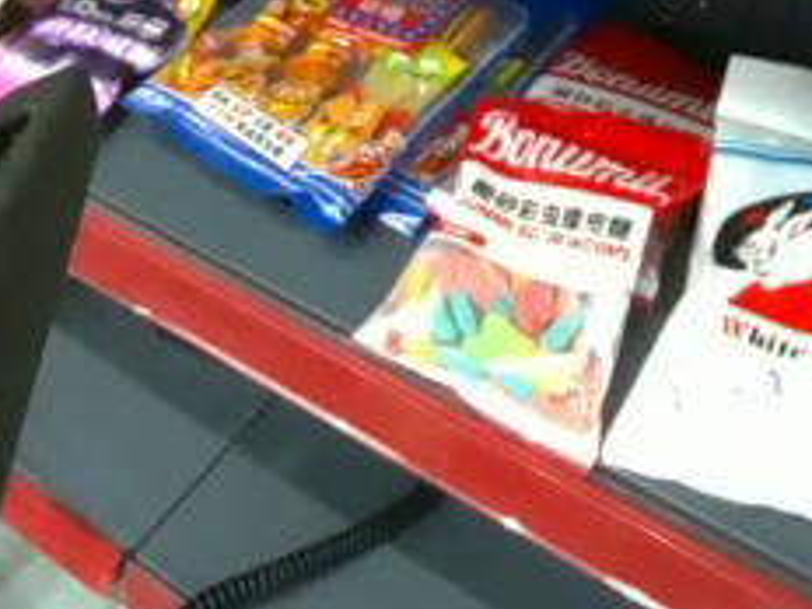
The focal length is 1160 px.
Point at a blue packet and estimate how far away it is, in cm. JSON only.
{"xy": [295, 96], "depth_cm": 63.6}
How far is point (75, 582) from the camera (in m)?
1.00
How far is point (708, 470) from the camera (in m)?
0.50
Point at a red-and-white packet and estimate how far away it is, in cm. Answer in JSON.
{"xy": [575, 183], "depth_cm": 56.5}
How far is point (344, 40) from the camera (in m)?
0.67
